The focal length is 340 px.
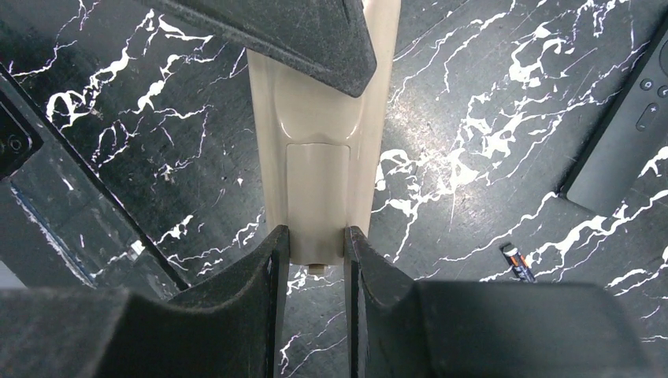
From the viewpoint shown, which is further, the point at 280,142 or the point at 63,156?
the point at 63,156

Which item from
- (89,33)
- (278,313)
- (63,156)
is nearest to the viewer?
(278,313)

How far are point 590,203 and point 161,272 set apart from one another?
0.35m

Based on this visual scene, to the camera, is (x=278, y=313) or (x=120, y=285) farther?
(x=120, y=285)

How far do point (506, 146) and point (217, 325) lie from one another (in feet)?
0.84

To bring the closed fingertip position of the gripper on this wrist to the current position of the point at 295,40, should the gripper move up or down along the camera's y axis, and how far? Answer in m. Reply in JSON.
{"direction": "up", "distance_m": 0.060}

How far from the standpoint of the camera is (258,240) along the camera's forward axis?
11.19 inches

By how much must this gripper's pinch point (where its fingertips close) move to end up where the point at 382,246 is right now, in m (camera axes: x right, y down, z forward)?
(0.047, 0.026, 0.128)

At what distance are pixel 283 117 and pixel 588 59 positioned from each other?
0.24 meters

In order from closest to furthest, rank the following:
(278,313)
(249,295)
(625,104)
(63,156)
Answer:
(249,295)
(278,313)
(625,104)
(63,156)

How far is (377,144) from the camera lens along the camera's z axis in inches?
5.20

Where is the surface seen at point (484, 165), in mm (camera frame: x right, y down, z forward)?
(114, -20, 259)

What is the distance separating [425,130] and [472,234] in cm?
9.0

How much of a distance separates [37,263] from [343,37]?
35.7 cm

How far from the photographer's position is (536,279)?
0.27m

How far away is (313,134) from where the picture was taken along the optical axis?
12.4cm

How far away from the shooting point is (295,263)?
0.15 metres

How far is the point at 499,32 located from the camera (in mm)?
241

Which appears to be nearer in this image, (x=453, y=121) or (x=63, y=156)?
(x=453, y=121)

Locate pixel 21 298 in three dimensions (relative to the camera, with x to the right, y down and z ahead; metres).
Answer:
(-0.031, 0.010, 0.033)

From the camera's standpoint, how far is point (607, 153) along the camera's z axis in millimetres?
239

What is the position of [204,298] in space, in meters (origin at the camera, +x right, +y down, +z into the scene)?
(-0.028, 0.022, 0.072)

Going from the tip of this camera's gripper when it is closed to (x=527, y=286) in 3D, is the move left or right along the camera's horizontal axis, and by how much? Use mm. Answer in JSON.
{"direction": "right", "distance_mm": 27}

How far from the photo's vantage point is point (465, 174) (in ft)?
0.86

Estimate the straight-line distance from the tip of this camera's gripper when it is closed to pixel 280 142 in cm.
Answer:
4.4

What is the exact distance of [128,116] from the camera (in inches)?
10.75

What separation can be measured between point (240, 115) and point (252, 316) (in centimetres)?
21.9
